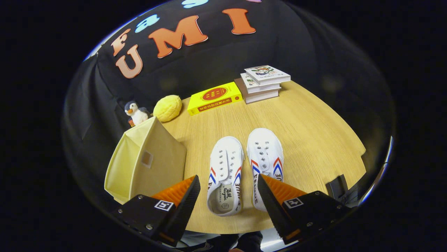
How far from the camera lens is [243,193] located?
22.0cm

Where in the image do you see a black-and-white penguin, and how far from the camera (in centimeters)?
(135, 112), 53.3 centimeters

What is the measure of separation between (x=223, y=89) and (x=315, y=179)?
56.8 centimetres

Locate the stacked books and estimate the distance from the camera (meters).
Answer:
(262,83), 0.412 meters

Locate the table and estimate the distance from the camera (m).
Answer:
(314, 140), 0.258 m

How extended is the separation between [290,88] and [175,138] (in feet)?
1.966

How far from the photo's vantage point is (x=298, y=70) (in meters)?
0.630

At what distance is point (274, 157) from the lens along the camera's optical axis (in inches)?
8.87

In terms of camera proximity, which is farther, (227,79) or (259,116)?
(227,79)

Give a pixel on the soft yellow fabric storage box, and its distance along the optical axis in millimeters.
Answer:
(146,164), 181 millimeters

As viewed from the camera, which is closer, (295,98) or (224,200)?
(224,200)

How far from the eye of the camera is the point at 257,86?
42.7cm

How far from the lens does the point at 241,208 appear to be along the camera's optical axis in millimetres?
191

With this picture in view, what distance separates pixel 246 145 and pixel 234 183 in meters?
0.142

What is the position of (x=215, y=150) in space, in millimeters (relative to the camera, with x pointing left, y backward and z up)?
(32, -288, -60)

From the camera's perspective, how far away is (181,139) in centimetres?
42.2

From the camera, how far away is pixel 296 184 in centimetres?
19.8

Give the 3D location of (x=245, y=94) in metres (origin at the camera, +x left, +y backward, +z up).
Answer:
(-0.073, -0.459, 0.172)

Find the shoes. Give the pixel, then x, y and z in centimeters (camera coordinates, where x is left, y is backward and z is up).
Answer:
[227,160], at (-0.1, -25.3, -8.0)

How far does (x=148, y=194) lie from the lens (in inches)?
5.65

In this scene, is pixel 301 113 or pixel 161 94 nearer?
pixel 301 113

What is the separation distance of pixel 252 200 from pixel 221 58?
0.809m

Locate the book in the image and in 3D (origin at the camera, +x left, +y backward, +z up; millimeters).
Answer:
[214,98], at (60, -507, 171)
